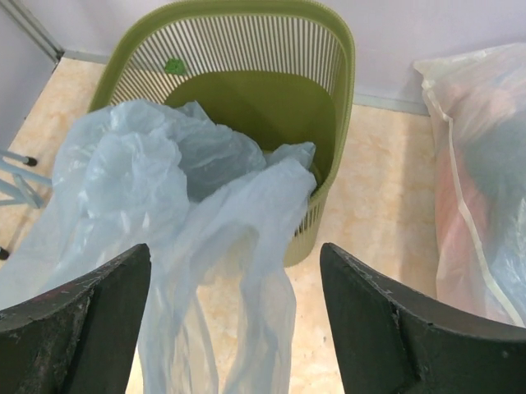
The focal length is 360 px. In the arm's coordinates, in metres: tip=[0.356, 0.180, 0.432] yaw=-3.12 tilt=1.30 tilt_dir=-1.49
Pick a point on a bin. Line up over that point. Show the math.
Bin: pixel (252, 57)
Where the gripper would land: (251, 271)
Error right in the picture ≈ -0.019 m
Error up in the picture ≈ 0.294 m
Picture right, in the arm's axes = (cos(yaw), sin(yaw)) = (cos(-3.12), sin(-3.12)) = (-1.000, -0.022)
Picture up, in the arm's axes = (-sin(yaw), cos(yaw)) = (0.022, -1.000)
Move = error right × picture right + error up × picture up = -0.019 × (-1.000, -0.022) + 0.294 × (0.022, -1.000) = (0.025, -0.294) m
Goal = tip + move = (0.356, 0.180) + (0.025, -0.294) = (0.381, -0.114) m
Length of the move = √(0.025² + (-0.294)²) = 0.295 m
Lined up to begin with (within 0.02 m)? 0.295 ≥ 0.02, so no
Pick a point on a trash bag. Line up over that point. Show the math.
Trash bag: pixel (509, 93)
Where the gripper would land: (251, 271)
Error right in the picture ≈ 0.258 m
Error up in the picture ≈ 0.220 m
Picture right, in the arm's axes = (cos(yaw), sin(yaw)) = (cos(-3.12), sin(-3.12)) = (-1.000, -0.022)
Picture up, in the arm's axes = (-sin(yaw), cos(yaw)) = (0.022, -1.000)
Move = error right × picture right + error up × picture up = 0.258 × (-1.000, -0.022) + 0.220 × (0.022, -1.000) = (-0.253, -0.226) m
Goal = tip + move = (0.356, 0.180) + (-0.253, -0.226) = (0.103, -0.046) m
Length of the move = √((-0.253)² + (-0.226)²) = 0.339 m
Lined up to begin with (within 0.02 m)? 0.339 ≥ 0.02, so no
